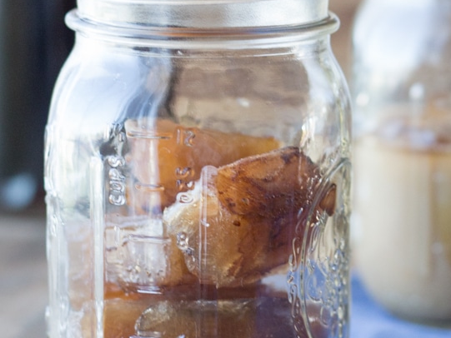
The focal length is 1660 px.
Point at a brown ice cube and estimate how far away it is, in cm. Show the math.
Location: (246, 216)
Opposite edges: (186, 260), (316, 166)
Apparent size = √((316 − 186)² + (260 − 166)²) = 160 px
Real size ≈ 4.2 cm
Depth = focal length × real size / apparent size = 1660 × 4.2 / 160 = 43.6 cm
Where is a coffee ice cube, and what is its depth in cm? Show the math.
Location: (178, 157)
Opposite edges: (132, 171), (275, 139)
Apparent size = √((275 − 132)² + (171 − 139)²) = 147 px
Real size ≈ 3.8 cm
Depth = focal length × real size / apparent size = 1660 × 3.8 / 147 = 42.9 cm
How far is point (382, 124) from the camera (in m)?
0.562
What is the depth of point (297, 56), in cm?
45.3
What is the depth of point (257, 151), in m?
0.443
